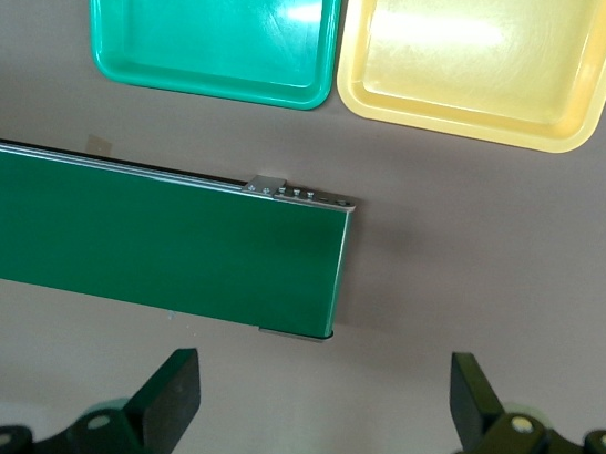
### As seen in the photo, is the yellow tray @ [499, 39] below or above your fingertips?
above

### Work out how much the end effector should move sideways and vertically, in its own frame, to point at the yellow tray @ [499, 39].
157 millimeters right and 197 millimeters up

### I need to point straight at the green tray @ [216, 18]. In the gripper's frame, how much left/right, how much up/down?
133 millimeters left and 223 millimeters up

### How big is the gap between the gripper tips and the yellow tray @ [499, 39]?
385 millimeters

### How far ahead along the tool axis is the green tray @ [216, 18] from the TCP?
311 millimeters

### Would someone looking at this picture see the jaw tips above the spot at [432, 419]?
yes

